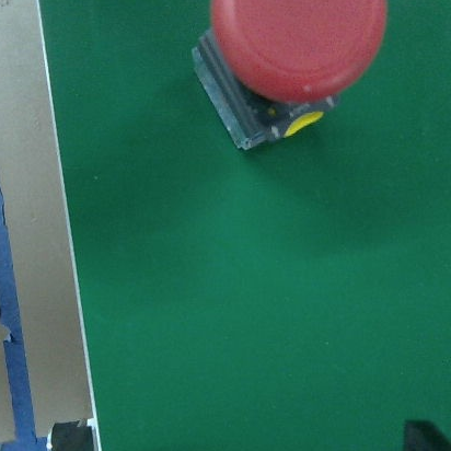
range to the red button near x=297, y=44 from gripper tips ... 4.5 in
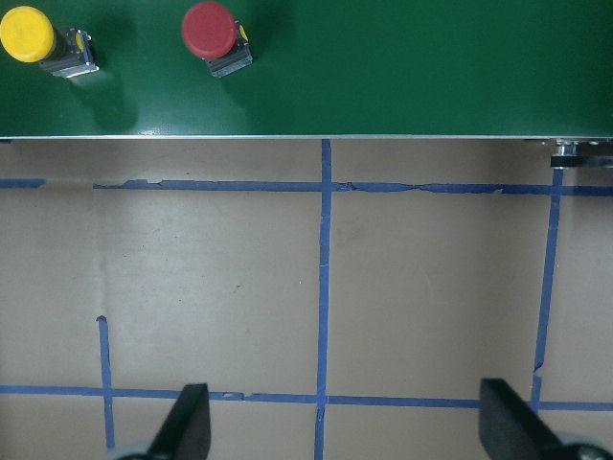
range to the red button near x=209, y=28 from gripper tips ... 10.9 in
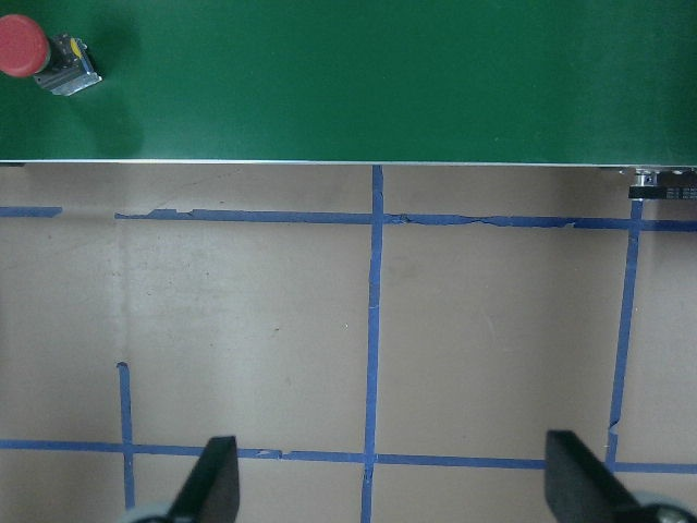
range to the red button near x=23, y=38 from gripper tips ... 14.3 in
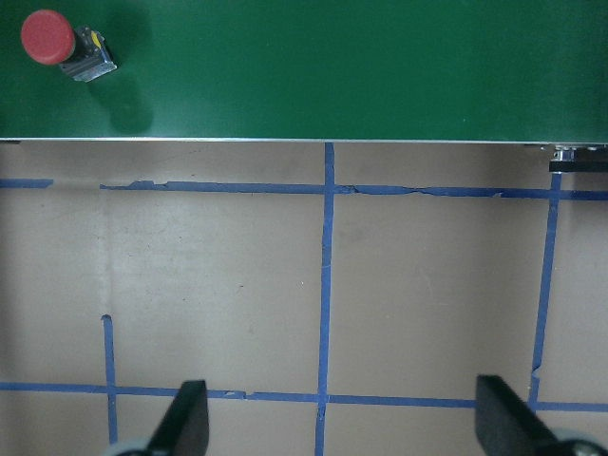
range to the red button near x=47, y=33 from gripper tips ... 13.6 in
